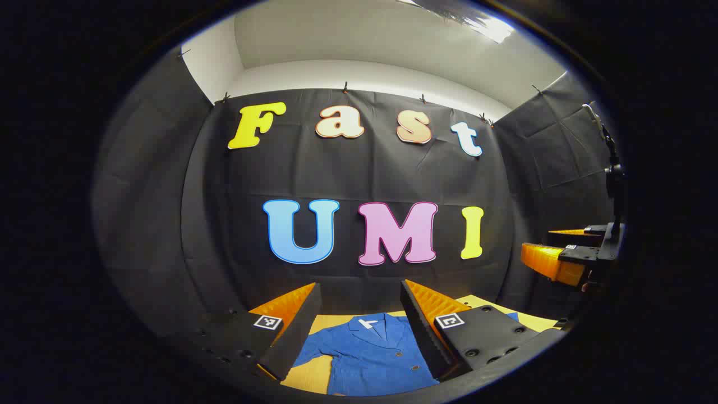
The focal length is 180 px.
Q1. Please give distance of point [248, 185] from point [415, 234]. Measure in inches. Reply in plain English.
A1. That's roughly 31.7 inches.

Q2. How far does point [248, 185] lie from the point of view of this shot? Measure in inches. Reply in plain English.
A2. About 28.7 inches.

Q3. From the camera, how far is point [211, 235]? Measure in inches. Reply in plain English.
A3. 26.6 inches from the camera.

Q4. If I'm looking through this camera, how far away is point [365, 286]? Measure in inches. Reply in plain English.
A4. Close to 28.8 inches.

